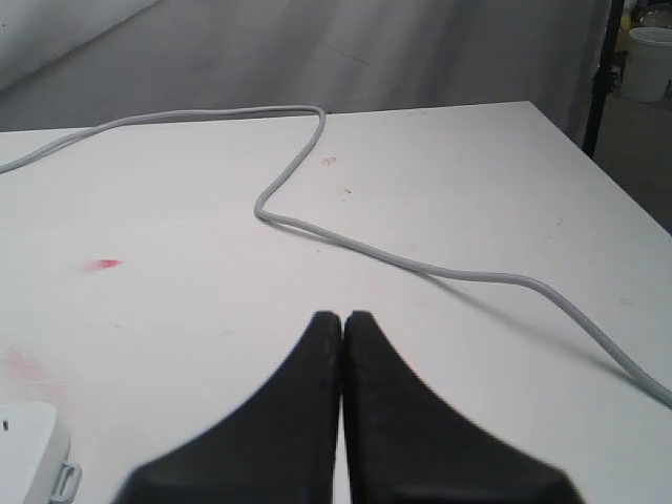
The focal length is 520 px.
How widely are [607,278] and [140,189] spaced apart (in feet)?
1.414

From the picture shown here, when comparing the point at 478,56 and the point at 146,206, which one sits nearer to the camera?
the point at 146,206

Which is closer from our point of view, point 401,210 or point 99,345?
point 99,345

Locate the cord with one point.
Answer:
(419,267)

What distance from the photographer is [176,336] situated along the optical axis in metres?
0.360

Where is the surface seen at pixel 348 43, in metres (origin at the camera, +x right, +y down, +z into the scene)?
(0.023, -0.327, 0.916)

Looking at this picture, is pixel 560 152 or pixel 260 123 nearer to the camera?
pixel 560 152

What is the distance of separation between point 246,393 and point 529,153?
1.345ft

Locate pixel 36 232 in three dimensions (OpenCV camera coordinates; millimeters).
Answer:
(-267, 3, 467)

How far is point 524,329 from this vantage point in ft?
1.174

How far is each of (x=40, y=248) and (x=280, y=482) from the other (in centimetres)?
46.6

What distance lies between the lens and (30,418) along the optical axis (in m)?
0.273

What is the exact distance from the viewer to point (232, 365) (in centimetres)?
33.7

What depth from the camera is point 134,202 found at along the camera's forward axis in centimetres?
50.5

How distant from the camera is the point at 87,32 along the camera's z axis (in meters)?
0.814

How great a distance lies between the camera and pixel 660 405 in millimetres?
307

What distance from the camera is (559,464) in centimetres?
27.9

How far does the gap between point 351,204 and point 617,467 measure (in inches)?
11.66
